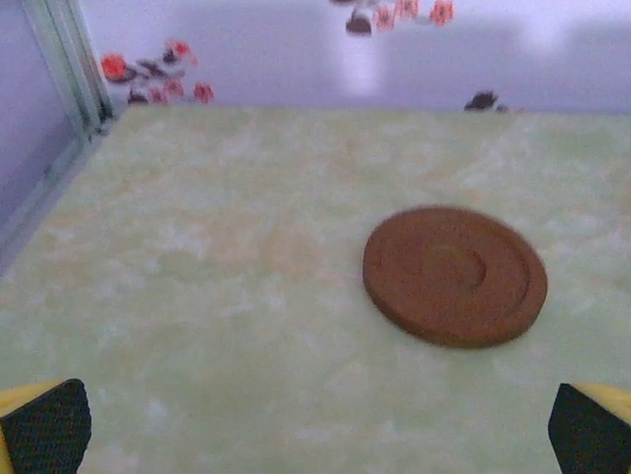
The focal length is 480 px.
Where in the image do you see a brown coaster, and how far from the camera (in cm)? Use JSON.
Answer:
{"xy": [454, 274], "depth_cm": 29.1}

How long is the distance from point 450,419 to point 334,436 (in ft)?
0.186

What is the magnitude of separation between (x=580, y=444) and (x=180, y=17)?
465 mm

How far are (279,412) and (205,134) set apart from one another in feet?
0.898

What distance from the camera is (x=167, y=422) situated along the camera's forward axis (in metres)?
0.235

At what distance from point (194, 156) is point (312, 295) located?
7.21 inches

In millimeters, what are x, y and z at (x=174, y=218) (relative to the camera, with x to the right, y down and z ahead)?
(-102, -13, 346)

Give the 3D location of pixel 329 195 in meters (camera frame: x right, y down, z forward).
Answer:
(0.010, -0.031, 0.360)

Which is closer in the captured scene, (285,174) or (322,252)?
(322,252)

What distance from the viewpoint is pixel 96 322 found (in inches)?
11.03

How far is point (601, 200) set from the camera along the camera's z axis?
1.146 ft

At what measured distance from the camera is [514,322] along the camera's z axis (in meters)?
0.263

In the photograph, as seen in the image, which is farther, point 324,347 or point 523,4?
point 523,4

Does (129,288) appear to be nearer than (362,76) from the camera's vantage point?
Yes

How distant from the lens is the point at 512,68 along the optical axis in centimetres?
45.1

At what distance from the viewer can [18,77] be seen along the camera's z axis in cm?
40.9

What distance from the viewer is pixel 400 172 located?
1.247 feet

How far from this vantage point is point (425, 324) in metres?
0.262
